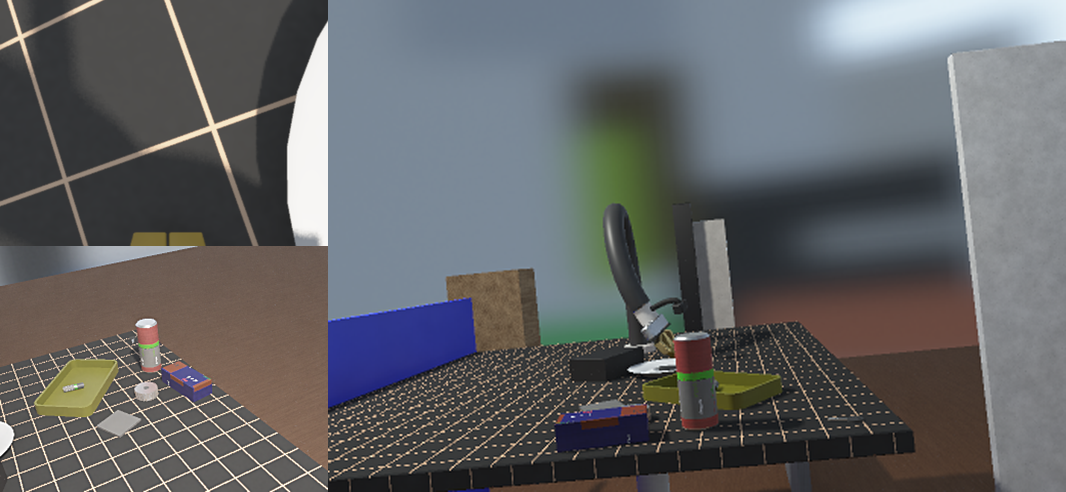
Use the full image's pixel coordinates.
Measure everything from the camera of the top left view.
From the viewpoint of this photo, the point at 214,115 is one hundred twenty-one millimetres away.
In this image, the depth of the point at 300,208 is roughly ninety-nine millimetres.
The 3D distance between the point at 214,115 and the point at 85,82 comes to forty-seven millimetres.
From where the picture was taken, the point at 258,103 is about one hundred eighteen millimetres away.
